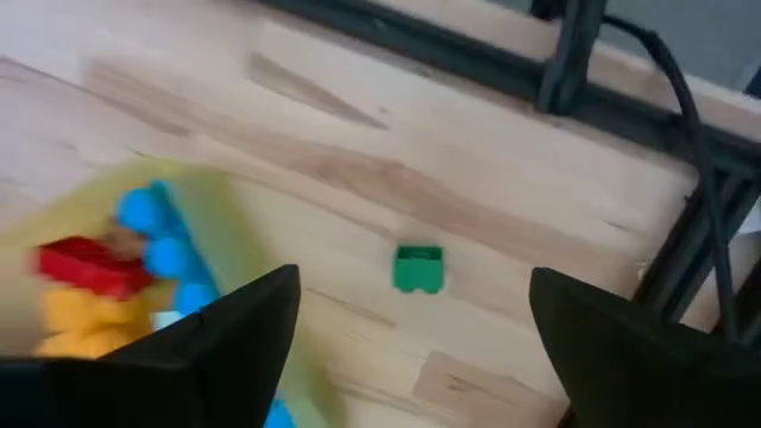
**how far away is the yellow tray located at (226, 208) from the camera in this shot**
Approximately 28.9 cm

